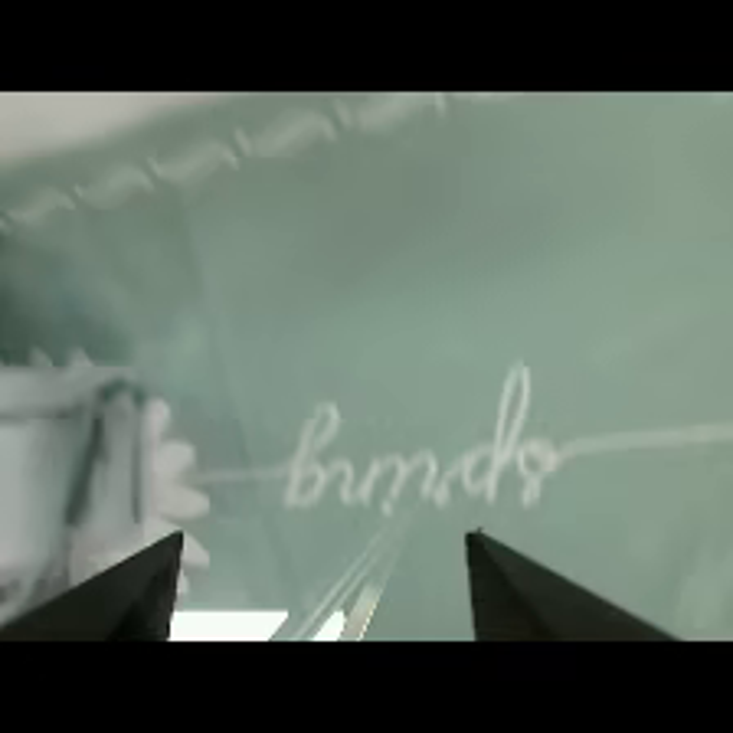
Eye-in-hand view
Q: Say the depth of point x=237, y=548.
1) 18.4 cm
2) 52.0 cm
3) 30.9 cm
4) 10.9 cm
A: 3) 30.9 cm
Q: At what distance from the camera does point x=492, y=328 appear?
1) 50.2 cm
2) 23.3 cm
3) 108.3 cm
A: 2) 23.3 cm
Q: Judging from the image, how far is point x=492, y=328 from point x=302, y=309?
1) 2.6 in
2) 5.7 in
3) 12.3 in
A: 1) 2.6 in
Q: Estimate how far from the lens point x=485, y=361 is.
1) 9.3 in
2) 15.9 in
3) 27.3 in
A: 1) 9.3 in
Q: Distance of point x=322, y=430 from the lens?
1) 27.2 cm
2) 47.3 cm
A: 1) 27.2 cm
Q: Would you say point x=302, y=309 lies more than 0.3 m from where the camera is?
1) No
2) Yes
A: 1) No
